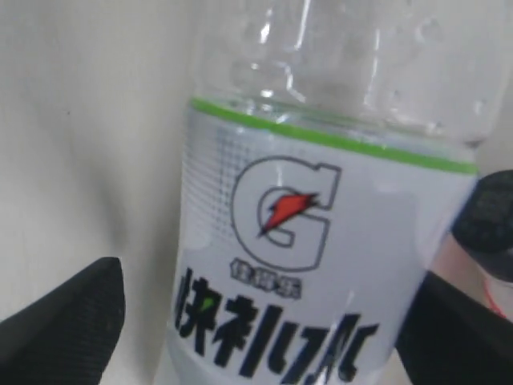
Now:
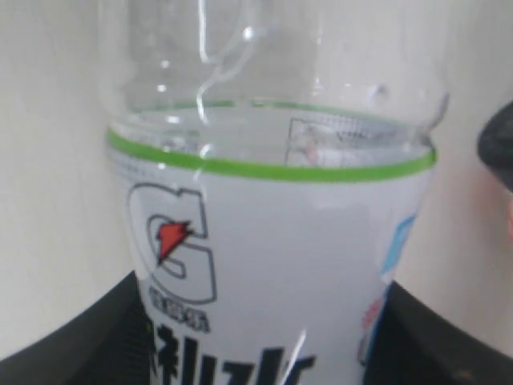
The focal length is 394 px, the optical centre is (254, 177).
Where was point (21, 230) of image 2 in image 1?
out of view
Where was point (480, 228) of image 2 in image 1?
hidden
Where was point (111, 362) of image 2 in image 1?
on the gripper
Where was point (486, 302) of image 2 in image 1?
hidden
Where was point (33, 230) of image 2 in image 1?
out of view
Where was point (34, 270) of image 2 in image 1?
out of view
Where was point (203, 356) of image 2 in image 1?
moved
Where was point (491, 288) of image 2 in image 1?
hidden
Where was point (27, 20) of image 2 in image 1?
out of view
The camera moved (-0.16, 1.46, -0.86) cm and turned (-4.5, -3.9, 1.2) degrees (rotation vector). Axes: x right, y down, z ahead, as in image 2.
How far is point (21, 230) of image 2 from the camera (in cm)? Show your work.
Match in image 1: out of view, so can't triangulate
Estimated depth ≈ 15.5 cm
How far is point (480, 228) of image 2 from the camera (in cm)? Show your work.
Match in image 1: hidden, so can't triangulate
Estimated depth ≈ 18.4 cm
